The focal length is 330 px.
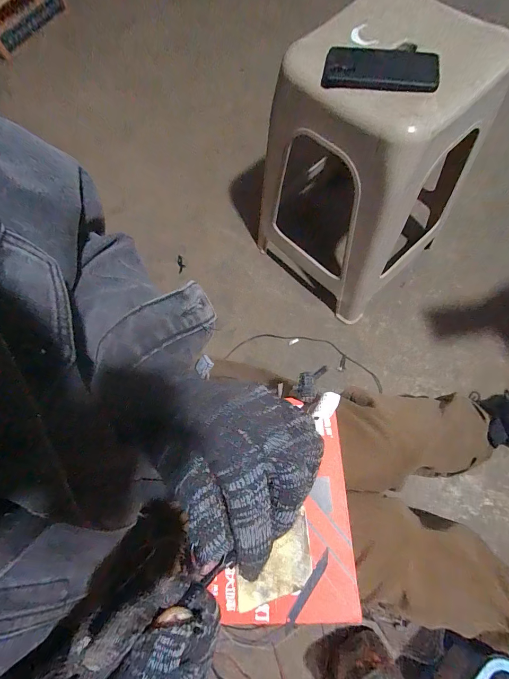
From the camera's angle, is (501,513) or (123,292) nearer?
(123,292)

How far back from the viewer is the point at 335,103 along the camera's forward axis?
0.504 metres

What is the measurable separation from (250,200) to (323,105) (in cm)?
48.2

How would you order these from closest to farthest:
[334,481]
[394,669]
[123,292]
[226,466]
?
[226,466] < [123,292] < [334,481] < [394,669]

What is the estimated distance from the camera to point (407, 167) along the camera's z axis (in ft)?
1.765

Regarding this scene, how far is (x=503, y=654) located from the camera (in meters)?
0.486

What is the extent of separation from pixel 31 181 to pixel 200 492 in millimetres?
244

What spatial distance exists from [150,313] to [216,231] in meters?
0.767

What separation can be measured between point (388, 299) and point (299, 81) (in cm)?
53.3

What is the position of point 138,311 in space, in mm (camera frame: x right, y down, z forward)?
(-91, -21, 261)

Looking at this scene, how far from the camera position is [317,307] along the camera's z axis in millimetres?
867

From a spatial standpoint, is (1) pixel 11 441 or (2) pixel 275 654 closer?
(1) pixel 11 441

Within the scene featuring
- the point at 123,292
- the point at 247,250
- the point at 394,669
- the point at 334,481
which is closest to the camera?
the point at 123,292

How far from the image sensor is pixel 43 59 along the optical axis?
4.676 feet

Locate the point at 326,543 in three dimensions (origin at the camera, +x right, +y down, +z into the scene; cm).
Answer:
(6.9, 19.8, 30.2)

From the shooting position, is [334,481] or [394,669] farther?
[394,669]

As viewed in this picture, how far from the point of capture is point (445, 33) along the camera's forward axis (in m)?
0.518

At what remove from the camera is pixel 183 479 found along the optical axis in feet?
0.608

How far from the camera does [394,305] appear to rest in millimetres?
867

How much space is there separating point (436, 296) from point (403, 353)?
19.8 cm

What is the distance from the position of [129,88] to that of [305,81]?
121.4 centimetres

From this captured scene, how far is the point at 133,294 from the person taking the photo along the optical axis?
29.0cm

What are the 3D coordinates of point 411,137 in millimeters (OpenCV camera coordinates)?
(219, -280, 477)
